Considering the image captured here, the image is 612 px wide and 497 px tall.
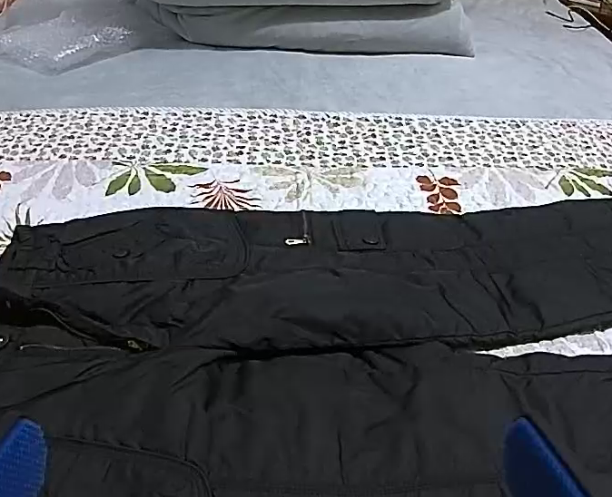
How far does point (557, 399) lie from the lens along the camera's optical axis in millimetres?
428

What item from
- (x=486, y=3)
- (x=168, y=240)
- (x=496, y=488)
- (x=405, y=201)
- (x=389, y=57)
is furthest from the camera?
(x=486, y=3)

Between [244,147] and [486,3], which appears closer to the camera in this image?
[244,147]

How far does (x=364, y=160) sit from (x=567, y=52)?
791 mm

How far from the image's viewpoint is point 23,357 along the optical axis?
16.43 inches

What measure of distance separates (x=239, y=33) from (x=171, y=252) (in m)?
0.67

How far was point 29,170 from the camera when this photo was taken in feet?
2.26

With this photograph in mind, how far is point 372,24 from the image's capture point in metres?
1.04

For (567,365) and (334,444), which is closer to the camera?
(334,444)

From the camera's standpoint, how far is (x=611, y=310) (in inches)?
20.36

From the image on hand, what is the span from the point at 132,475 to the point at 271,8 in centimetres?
93.2

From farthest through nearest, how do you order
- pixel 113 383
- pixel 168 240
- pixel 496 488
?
pixel 168 240 > pixel 113 383 > pixel 496 488

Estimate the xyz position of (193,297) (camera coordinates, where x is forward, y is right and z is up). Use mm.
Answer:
(484, -99, -43)

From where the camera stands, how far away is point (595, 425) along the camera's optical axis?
1.335 ft

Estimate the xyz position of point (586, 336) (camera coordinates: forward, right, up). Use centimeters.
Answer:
(50.1, 27.9, -8.5)

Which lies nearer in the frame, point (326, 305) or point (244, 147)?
point (326, 305)

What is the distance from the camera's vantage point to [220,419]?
390mm

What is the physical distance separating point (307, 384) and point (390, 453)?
8.6cm

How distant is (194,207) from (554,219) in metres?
0.44

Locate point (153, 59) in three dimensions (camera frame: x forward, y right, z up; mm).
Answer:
(1015, -292, 371)

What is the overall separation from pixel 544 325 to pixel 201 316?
12.67 inches

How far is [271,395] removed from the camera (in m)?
0.41

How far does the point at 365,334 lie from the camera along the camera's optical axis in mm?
465
